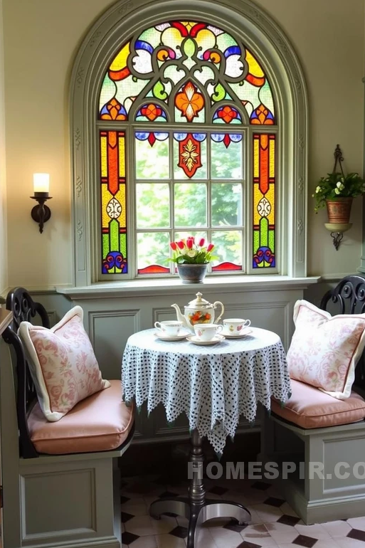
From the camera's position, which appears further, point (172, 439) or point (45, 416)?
point (172, 439)

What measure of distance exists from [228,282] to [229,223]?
0.42 m

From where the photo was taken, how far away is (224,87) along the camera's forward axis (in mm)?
3476

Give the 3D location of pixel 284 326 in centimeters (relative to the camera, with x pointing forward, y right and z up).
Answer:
(354, 62, -32)

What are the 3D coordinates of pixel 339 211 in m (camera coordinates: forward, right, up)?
(3.44, 0.93, 0.37)

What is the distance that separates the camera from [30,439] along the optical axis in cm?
249

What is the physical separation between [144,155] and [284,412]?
165cm

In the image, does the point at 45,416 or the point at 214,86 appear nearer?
the point at 45,416

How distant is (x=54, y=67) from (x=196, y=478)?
226 centimetres

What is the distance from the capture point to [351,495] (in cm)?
293

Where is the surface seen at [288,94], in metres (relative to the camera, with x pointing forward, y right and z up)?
(3.48, 0.64, 1.08)

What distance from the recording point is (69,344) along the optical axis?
2.75 m

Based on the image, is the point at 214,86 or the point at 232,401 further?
the point at 214,86

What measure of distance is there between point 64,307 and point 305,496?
1.59 m

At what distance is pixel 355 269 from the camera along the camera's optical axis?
3650 millimetres

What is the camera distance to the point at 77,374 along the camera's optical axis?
273cm

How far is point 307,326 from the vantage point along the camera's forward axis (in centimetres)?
316

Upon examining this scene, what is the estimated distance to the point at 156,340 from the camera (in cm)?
278

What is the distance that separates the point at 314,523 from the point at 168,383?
1.07m

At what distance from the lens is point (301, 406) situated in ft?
9.20

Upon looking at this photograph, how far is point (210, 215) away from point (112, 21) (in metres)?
1.23
